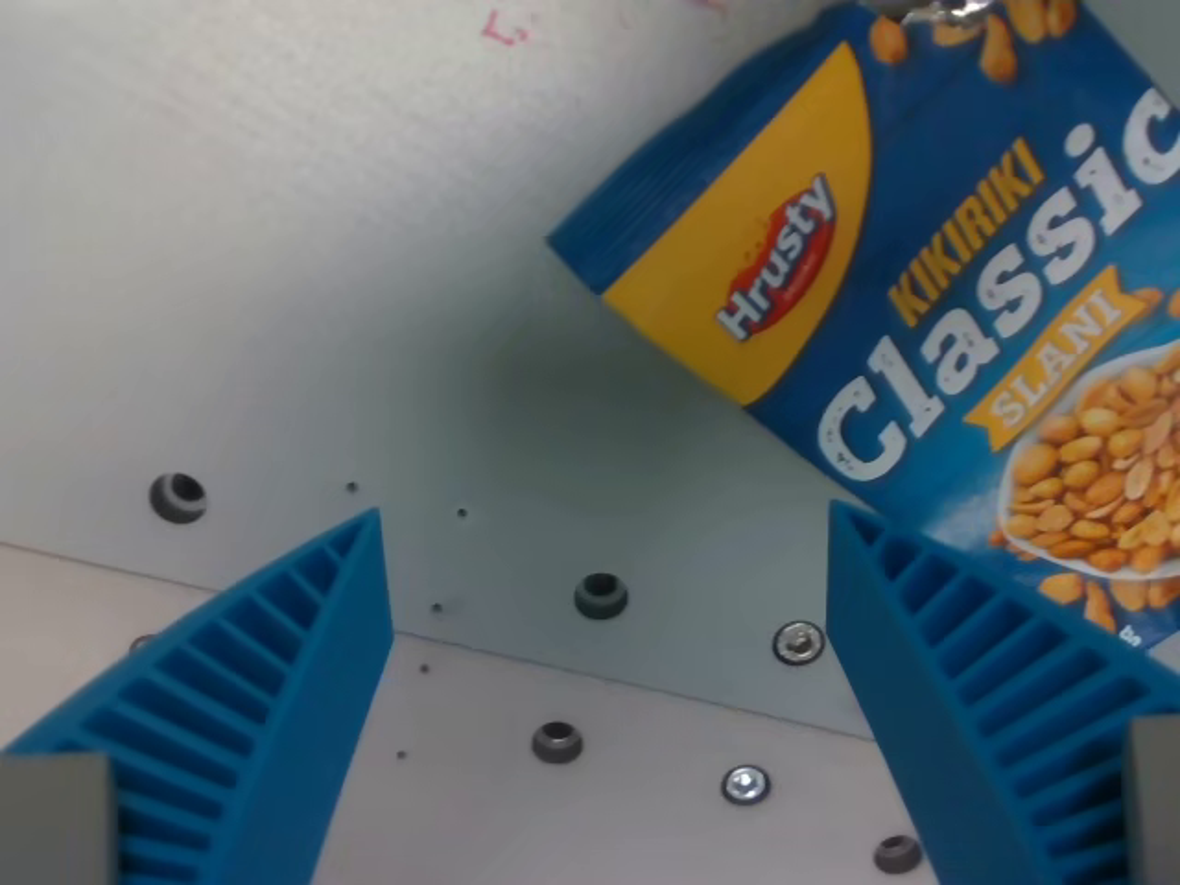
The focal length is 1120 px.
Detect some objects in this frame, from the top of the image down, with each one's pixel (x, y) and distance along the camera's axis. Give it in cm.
blue peanut bag: [939, 266], 29.9 cm
metal screw: [797, 642], 38.1 cm
metal screw: [742, 784], 40.2 cm

